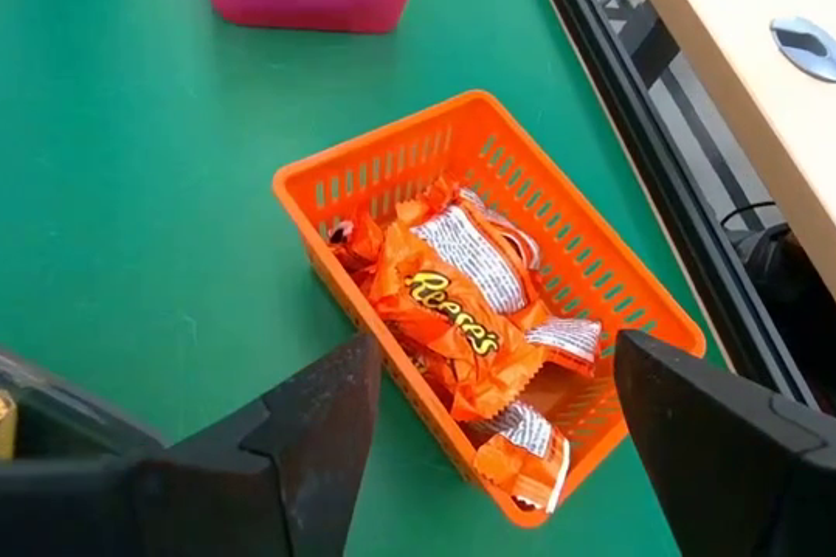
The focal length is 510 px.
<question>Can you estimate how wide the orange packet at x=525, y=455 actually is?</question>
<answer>It's about 0.03 meters across.</answer>
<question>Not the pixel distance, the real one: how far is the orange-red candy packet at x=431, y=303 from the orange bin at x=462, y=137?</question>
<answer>Approximately 0.10 meters.</answer>
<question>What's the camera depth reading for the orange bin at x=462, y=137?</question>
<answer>Roughly 0.24 meters.</answer>
